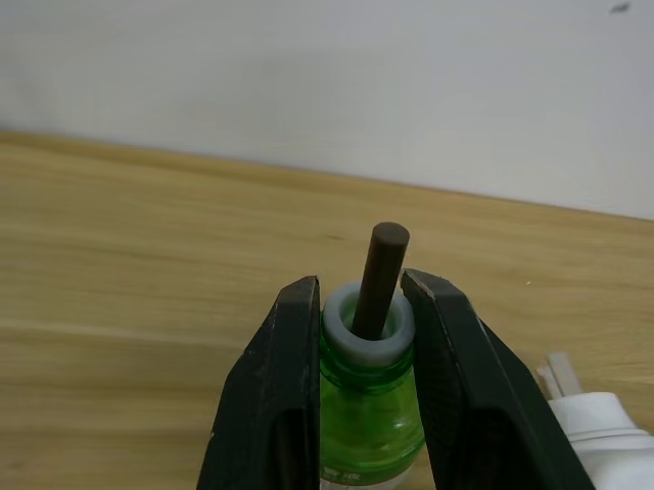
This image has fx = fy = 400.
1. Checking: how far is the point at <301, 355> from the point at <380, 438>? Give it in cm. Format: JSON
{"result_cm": 4}
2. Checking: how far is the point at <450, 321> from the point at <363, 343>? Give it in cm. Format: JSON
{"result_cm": 2}
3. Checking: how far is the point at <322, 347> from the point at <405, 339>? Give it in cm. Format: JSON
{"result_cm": 2}
